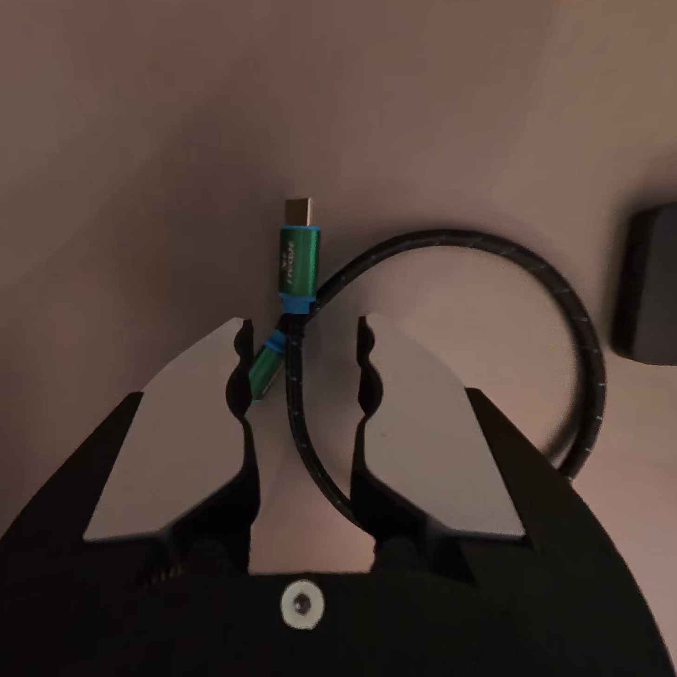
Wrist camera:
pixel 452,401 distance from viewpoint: 9.3cm
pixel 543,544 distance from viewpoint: 6.4cm
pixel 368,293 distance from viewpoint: 16.4cm
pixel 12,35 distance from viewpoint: 14.4cm
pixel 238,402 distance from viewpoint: 10.3cm
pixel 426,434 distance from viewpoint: 8.3cm
